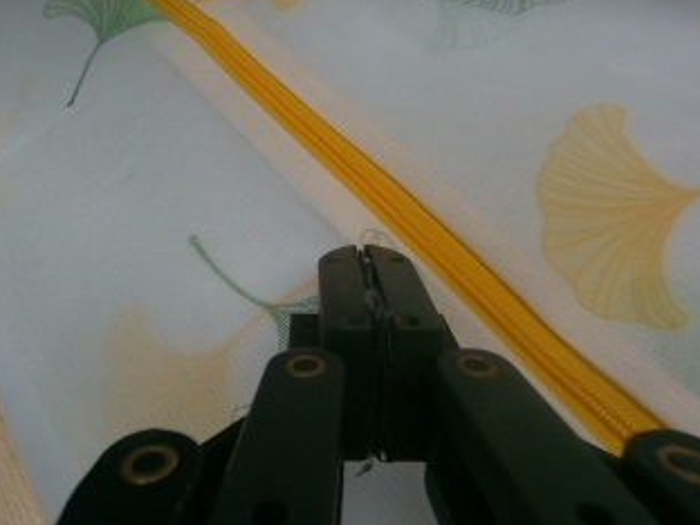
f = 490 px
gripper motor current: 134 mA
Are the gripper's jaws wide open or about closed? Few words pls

About closed

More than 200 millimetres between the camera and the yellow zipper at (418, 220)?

no

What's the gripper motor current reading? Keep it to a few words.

134 mA

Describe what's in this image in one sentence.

A black gripper is over a white mesh-like fabric item printed with yellow and green ginkgo leaves, with a yellow zipper running diagonally across it.

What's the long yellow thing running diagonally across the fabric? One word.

Zipper

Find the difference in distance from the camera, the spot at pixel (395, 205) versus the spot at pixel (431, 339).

approx. 51 millimetres

